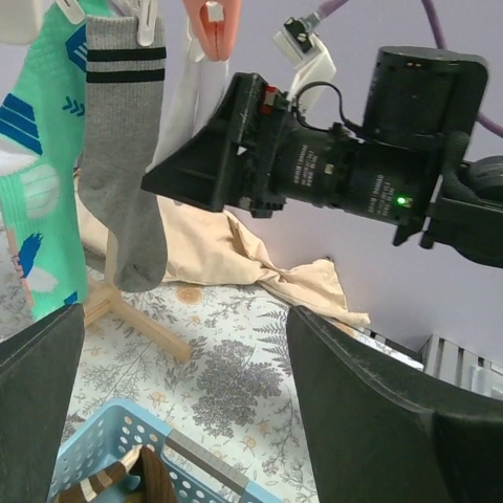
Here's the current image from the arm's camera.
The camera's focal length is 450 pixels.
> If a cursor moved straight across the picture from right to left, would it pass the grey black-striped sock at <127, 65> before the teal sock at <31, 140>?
yes
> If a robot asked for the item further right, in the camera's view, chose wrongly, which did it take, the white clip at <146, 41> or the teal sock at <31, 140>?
the teal sock
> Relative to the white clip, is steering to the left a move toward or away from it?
toward
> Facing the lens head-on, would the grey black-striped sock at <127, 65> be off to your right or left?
right
